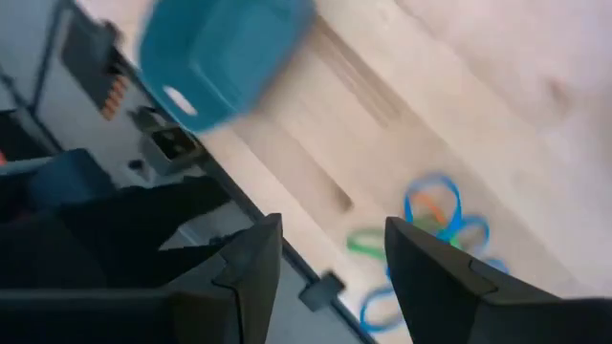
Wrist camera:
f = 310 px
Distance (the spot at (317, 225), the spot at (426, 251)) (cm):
24
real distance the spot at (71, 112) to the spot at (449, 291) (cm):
234
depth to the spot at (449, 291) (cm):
7
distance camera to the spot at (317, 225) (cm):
31
